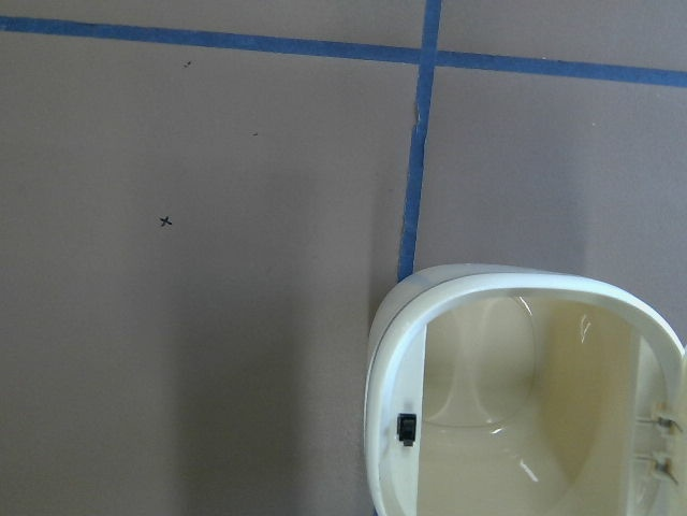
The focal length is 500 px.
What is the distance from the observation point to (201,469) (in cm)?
35.1

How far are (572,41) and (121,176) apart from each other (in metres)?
0.317

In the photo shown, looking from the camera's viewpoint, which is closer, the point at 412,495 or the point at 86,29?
the point at 412,495

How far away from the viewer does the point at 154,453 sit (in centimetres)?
35.1

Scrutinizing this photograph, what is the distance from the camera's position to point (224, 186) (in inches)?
13.37

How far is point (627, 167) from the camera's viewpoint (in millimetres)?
334

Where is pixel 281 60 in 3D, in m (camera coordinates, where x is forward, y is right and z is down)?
(0.334, -0.043, -0.131)

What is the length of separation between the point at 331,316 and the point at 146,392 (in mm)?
141

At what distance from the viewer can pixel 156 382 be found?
34.8 cm

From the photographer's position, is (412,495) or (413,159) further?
(413,159)

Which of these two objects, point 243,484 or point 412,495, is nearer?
point 412,495

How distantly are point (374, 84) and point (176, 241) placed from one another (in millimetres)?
172

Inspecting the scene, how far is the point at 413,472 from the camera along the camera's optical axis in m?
0.214

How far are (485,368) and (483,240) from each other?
0.286ft

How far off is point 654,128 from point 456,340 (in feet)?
0.637

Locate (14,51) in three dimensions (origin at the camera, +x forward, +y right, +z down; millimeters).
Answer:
(337, -225, -140)

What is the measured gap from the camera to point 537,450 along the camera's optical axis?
323 mm

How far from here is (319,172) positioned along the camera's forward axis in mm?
338

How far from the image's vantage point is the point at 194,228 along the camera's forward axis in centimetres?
34.2

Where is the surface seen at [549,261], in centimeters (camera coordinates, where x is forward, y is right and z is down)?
(33.9, 13.9, 0.4)
